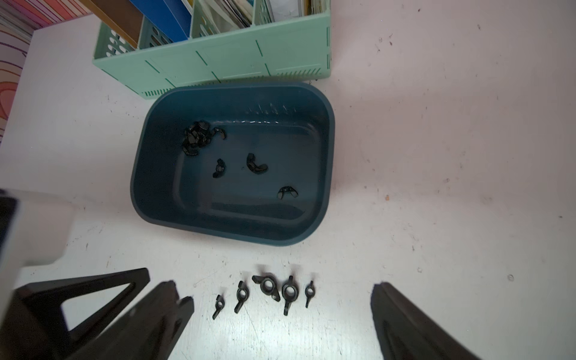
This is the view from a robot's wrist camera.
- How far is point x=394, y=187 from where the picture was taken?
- About 0.241 m from the camera.
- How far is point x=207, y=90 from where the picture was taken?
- About 0.257 m from the camera.
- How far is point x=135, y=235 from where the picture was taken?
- About 0.319 m from the camera.
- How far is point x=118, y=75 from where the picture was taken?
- About 0.307 m from the camera.
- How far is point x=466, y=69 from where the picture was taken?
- About 0.246 m from the camera.
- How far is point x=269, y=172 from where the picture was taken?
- About 0.281 m from the camera.
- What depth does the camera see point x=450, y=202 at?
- It's roughly 0.224 m from the lens.
